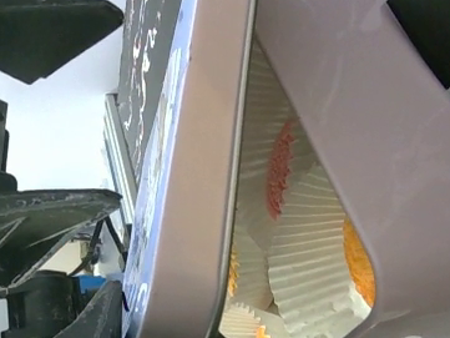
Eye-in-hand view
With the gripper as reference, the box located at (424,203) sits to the right.
